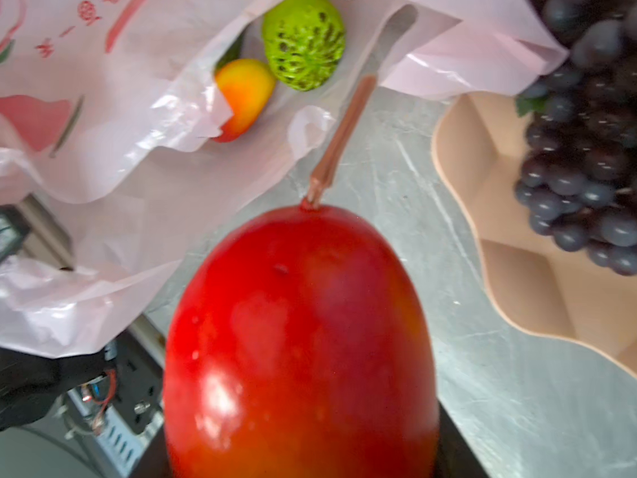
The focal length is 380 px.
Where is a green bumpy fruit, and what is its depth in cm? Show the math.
Pixel: (301, 25)
Edges: (269, 65), (340, 17)
Size in pixels = √((340 - 269)² + (65 - 17)²) = 86 px
True size ≈ 6.4 cm
Distance = focal length · true size / size in pixels = 380 · 6.4 / 86 = 28.3 cm
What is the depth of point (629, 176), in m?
0.199
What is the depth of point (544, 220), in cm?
22.5
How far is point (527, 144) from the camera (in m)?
0.252
